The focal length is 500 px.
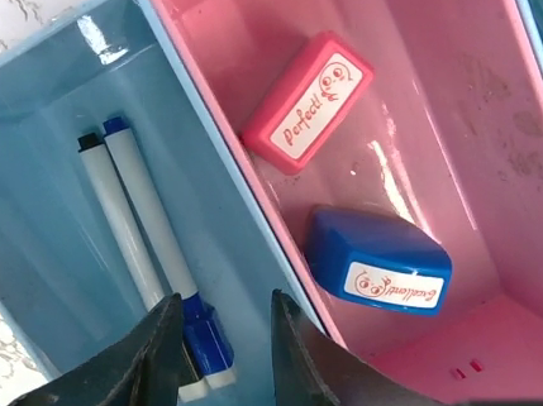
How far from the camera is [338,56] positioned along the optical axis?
0.138 metres

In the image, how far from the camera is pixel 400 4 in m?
0.176

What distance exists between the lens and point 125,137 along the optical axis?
0.183 meters

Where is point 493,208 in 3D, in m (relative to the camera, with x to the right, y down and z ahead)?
(0.079, 0.002, 0.185)

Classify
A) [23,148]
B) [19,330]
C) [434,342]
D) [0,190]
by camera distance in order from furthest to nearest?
[434,342] > [23,148] > [0,190] > [19,330]

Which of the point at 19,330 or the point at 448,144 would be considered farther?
the point at 448,144

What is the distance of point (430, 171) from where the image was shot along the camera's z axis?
7.85 inches

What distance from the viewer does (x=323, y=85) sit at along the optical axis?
0.138 metres

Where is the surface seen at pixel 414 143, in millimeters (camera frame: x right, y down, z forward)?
(54, -22, 197)

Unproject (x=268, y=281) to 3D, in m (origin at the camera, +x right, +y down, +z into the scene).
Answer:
(-0.001, 0.032, 0.202)

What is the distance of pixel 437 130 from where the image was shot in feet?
0.642

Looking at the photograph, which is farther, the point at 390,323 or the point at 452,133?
the point at 390,323

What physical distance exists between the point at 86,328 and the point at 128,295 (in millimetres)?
39

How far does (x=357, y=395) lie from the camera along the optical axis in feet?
0.247

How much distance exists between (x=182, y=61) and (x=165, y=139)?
0.075 meters

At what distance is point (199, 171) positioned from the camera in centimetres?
19.1

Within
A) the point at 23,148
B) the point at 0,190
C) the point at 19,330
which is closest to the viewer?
the point at 19,330

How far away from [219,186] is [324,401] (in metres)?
0.130

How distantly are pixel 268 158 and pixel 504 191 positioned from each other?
8.1 cm

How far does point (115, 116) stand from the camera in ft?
0.603

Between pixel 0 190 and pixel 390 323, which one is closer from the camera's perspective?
pixel 0 190

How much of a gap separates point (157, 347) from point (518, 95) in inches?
4.32

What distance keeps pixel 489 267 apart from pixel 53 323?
16.8 cm
